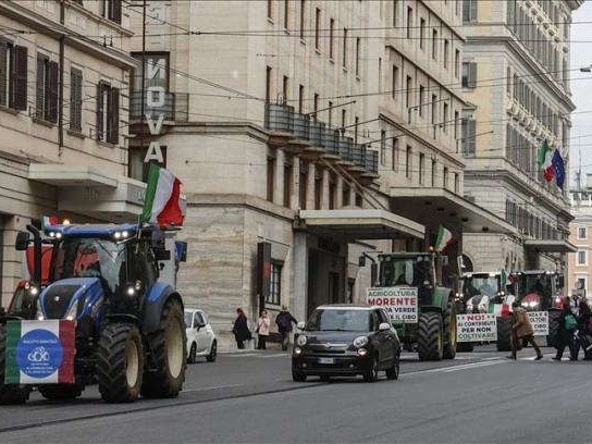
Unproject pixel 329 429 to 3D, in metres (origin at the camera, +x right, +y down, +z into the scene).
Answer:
(0.41, 2.54, 21.33)

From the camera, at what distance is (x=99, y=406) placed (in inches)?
1006

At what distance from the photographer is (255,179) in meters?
63.4

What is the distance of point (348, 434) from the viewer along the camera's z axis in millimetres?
20471

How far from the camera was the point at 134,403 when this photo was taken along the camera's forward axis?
2661cm

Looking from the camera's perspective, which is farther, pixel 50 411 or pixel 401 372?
pixel 401 372

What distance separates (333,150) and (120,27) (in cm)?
2000

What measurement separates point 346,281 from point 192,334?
30307mm

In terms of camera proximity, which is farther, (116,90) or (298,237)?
(298,237)

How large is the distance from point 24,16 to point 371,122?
34417mm

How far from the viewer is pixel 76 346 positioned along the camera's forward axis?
26155 mm

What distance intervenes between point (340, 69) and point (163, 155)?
13825mm

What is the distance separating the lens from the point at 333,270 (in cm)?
7586

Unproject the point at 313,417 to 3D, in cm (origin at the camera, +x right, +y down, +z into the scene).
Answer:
(24, 264, 2353)

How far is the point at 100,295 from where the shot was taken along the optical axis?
26848 millimetres

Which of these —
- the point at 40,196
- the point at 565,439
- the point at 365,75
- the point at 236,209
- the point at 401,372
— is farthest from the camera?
the point at 365,75

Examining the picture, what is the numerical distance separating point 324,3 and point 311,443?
53587 mm

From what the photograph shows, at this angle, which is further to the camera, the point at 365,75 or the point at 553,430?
the point at 365,75

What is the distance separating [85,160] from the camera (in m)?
50.5

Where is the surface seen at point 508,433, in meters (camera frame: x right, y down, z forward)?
(2.55, 2.54, 20.93)

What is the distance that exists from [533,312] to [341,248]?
1385 centimetres

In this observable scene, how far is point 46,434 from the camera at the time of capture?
19.9 m

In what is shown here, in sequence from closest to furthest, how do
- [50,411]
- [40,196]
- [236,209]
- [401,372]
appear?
[50,411] < [401,372] < [40,196] < [236,209]
